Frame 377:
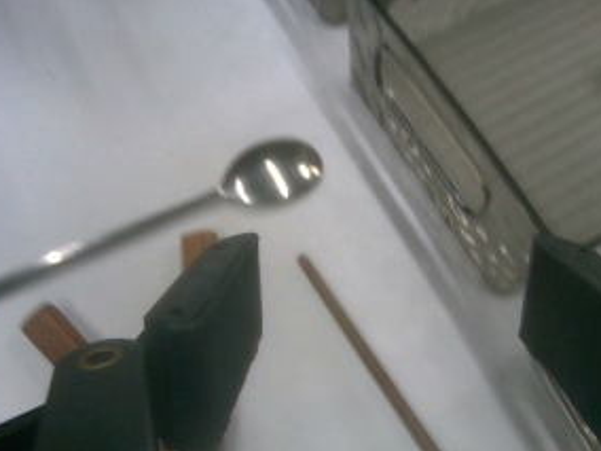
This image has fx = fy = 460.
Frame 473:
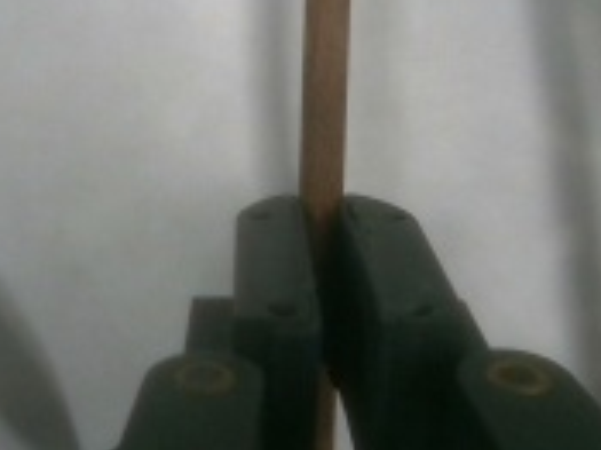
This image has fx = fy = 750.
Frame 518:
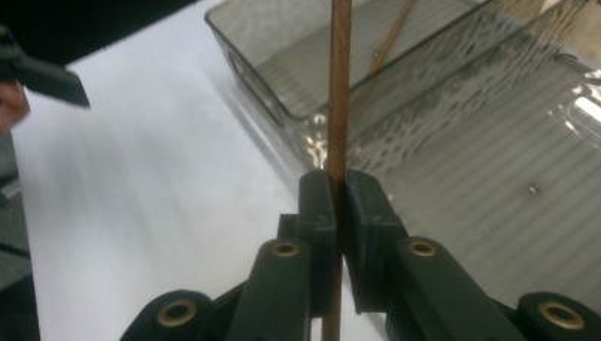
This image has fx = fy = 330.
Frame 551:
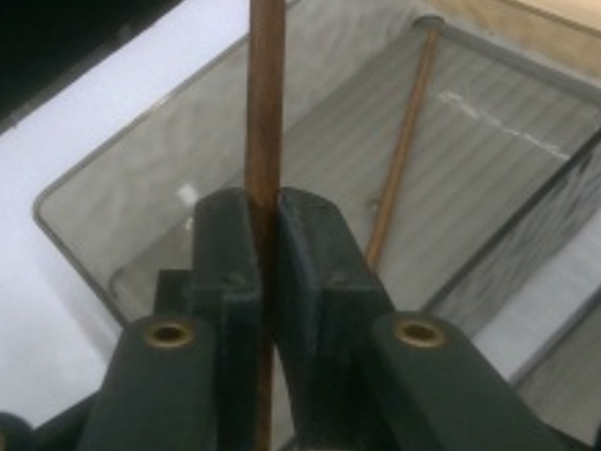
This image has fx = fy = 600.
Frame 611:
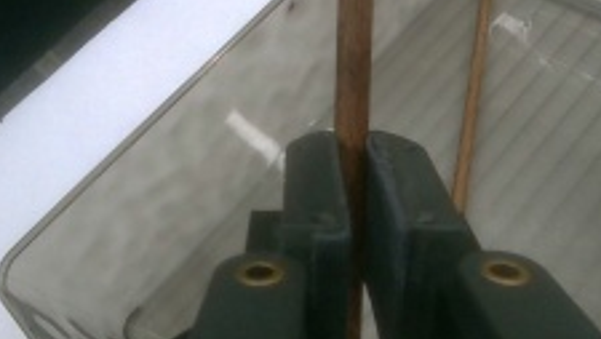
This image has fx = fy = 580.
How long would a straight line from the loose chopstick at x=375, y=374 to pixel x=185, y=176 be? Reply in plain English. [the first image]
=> Looks like 141mm.
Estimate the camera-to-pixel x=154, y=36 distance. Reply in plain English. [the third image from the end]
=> Close to 403mm.
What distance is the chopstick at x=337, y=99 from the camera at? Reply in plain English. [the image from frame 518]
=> It's roughly 92mm from the lens.
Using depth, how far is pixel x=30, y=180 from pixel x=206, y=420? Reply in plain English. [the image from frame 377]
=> Just about 236mm.
